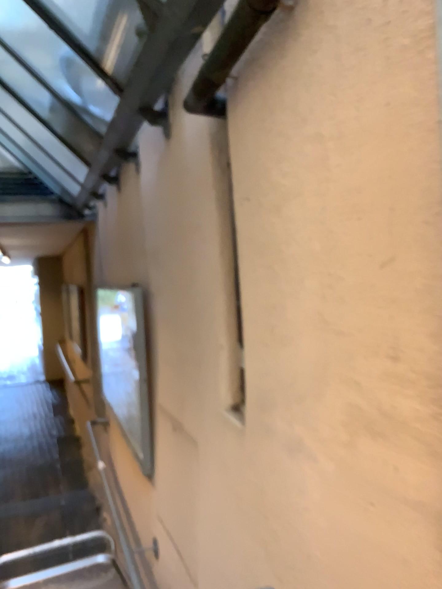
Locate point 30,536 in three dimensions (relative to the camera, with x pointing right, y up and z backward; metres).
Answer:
(-1.58, -2.01, -4.10)

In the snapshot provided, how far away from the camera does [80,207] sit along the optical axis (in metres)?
4.20

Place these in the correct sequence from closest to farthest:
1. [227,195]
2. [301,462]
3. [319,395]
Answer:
[319,395]
[301,462]
[227,195]

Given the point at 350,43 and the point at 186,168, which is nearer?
the point at 350,43

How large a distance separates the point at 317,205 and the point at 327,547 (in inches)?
24.4

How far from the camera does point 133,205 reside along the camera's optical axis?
8.50ft

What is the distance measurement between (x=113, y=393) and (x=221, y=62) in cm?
257

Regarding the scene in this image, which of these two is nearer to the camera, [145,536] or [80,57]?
[80,57]

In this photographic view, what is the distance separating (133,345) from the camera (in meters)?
2.54

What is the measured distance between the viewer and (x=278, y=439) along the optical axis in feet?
3.53

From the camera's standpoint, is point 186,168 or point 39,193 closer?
point 186,168

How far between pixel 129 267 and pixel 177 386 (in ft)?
3.51

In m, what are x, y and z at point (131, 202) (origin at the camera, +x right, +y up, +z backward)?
(-0.48, 0.48, -2.64)

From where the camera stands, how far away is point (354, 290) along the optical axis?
2.59ft

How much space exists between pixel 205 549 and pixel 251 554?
1.37 feet

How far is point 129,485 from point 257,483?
2072mm

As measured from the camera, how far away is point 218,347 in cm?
148

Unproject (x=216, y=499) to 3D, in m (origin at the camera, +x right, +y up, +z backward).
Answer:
(-0.02, -0.64, -1.53)

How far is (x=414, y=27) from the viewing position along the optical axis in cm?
64

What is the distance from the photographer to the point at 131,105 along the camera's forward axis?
5.87 ft

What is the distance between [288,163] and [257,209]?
171 mm

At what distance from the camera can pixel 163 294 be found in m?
2.12

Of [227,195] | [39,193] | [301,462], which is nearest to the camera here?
[301,462]
